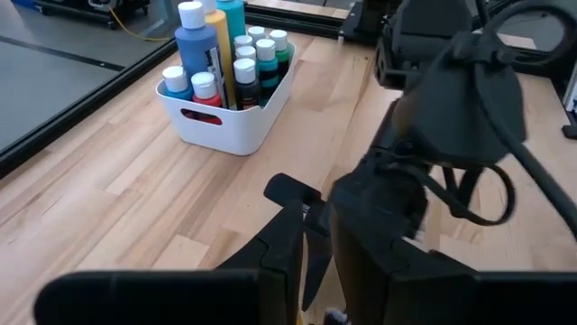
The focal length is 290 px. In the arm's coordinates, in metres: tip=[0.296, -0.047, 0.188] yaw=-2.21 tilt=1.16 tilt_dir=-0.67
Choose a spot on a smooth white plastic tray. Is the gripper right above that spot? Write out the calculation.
Smooth white plastic tray: at (237, 136)
Spot straight below the gripper: below the image
Offset right in the image ≈ -0.069 m
Offset up in the image ≈ 0.229 m
Image right, in the arm's axes = (cos(yaw), sin(yaw)) = (cos(-2.21), sin(-2.21)) = (-0.597, -0.803)
Image up, in the arm's axes = (-sin(yaw), cos(yaw)) = (0.803, -0.597)
Move = offset right × image right + offset up × image up = -0.069 × (-0.597, -0.803) + 0.229 × (0.803, -0.597) = (0.225, -0.081) m
Target = tip + move = (0.296, -0.047) + (0.225, -0.081) = (0.521, -0.128) m
Length of the move = √(0.225² + (-0.081)²) = 0.239 m
Lined up (within 0.02 m)? 0.239 ≥ 0.02, so no
